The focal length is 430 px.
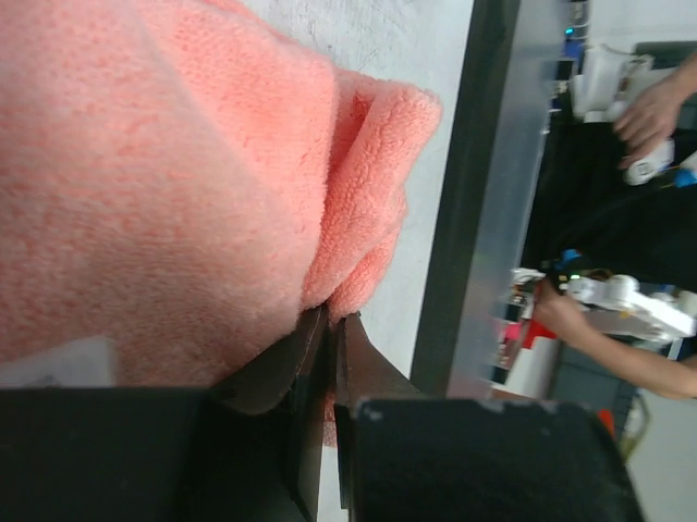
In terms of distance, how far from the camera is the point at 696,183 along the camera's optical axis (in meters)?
0.851

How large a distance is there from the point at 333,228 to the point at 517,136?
0.457 meters

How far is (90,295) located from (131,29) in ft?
0.153

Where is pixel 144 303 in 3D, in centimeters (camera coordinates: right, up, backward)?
(-4.0, -0.8, -8.5)

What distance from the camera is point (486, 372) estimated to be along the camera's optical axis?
0.694 metres

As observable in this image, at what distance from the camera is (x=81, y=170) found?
70mm

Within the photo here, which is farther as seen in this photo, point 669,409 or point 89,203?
point 669,409

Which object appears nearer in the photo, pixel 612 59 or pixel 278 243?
pixel 278 243

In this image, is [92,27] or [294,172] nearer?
[92,27]

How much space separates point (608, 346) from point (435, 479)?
1.076m

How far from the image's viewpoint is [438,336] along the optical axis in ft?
1.164

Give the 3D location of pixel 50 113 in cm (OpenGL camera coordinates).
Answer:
(-4.6, 2.4, -6.6)

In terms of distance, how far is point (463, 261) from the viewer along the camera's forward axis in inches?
14.99

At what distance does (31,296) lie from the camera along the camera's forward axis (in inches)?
2.76

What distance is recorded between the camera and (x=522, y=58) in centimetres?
42.9

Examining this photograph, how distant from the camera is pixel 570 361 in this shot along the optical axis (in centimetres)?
207.0

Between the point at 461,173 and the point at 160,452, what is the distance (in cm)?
31.1

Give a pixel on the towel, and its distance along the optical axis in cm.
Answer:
(163, 185), 7.9 cm
